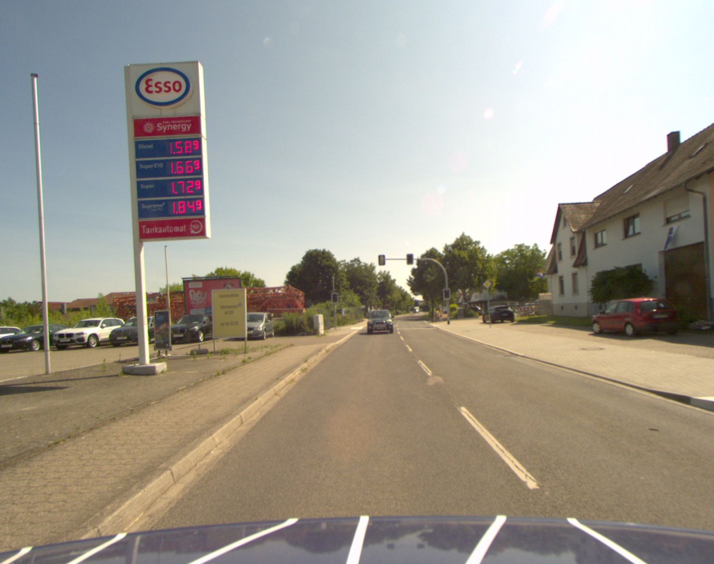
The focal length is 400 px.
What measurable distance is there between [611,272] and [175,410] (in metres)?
23.6

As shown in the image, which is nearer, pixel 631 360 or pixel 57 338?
pixel 631 360

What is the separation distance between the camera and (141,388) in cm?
829

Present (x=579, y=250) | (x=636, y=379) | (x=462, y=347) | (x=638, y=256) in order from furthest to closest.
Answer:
1. (x=579, y=250)
2. (x=638, y=256)
3. (x=462, y=347)
4. (x=636, y=379)

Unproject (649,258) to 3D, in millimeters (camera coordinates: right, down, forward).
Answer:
(16506, -1269, 22659)

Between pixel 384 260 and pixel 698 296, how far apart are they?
23510 mm

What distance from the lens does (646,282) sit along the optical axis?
70.3 ft

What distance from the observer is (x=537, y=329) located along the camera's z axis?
23.4 metres

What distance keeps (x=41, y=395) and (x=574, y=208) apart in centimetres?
3742

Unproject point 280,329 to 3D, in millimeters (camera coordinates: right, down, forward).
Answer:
(-5276, 3332, 27715)

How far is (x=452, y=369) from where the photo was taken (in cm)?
1093

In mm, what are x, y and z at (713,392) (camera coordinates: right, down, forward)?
(6145, 1917, 6716)

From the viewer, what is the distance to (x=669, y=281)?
70.0ft

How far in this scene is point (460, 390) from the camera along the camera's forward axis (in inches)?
316

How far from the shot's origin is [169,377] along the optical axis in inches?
385

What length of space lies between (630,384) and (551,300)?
116 ft

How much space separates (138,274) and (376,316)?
22.0 m

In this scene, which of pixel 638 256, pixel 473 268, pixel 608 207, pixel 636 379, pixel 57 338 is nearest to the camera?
pixel 636 379

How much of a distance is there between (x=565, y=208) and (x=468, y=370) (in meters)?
29.7

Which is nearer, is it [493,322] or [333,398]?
[333,398]

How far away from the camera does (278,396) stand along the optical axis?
310 inches

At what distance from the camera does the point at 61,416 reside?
6182mm

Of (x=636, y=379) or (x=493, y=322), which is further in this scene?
(x=493, y=322)
